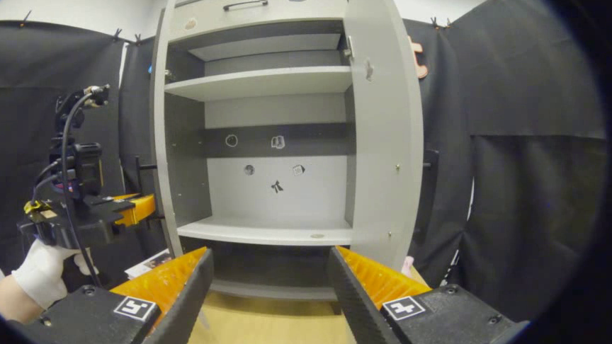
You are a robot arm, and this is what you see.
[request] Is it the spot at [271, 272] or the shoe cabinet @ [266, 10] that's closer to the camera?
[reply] the shoe cabinet @ [266, 10]
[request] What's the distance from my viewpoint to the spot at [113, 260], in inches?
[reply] roughly 29.8 in
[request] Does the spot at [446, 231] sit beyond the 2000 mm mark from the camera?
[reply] no
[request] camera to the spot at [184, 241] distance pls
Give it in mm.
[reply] roughly 613 mm
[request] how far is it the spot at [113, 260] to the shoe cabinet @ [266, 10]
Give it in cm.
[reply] roughly 136.2 cm
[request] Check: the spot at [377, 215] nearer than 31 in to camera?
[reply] yes
